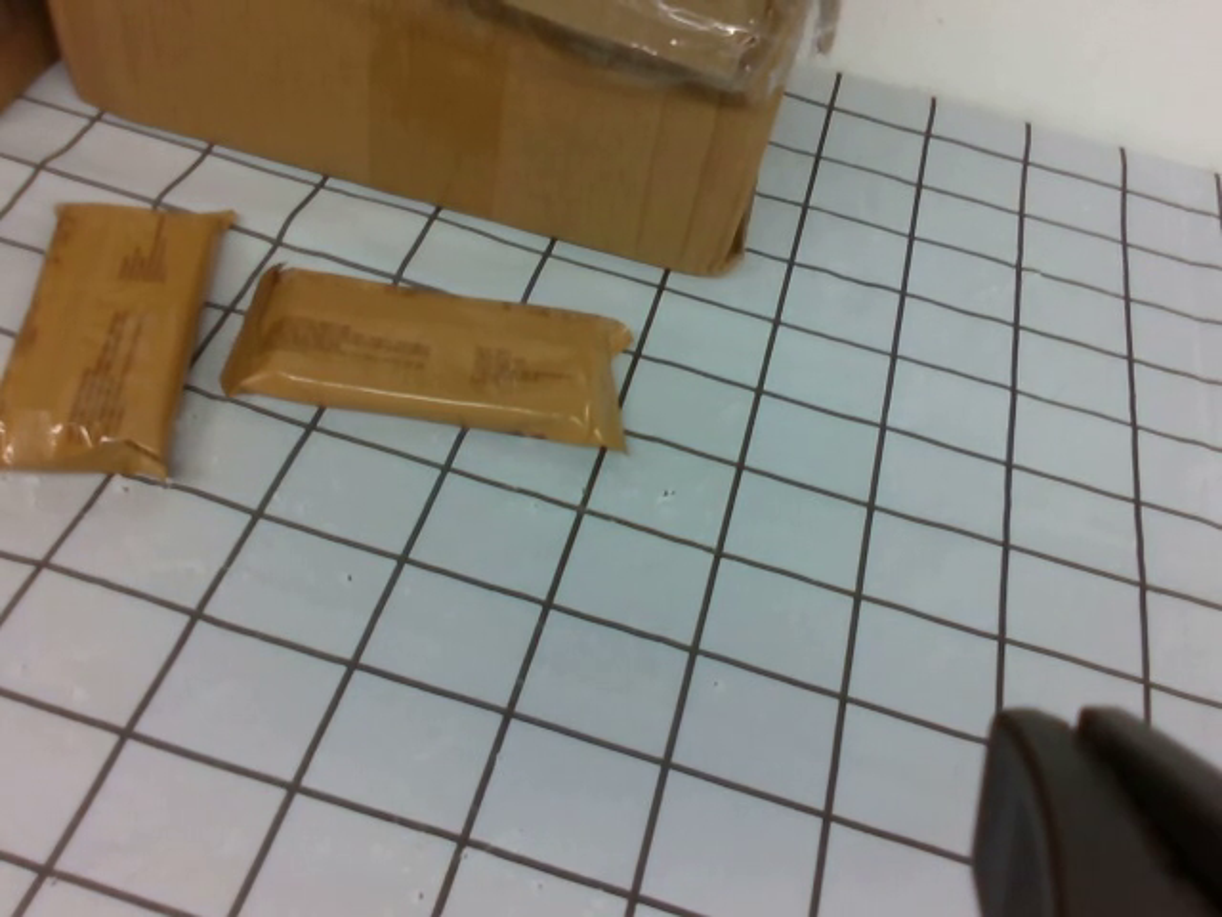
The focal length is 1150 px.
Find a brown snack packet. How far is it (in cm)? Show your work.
Position in the image: (333, 342)
Edges: (242, 329), (613, 381)
Span in the image = √((613 - 242)² + (381 - 329)²) = 375 px
Physical span ≈ 12.8 cm
Distance from the camera = focal length · physical span / span in the image = 1150 · 12.8 / 375 = 39.3 cm
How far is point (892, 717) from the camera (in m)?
0.357
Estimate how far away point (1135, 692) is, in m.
0.375
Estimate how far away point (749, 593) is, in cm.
37.7
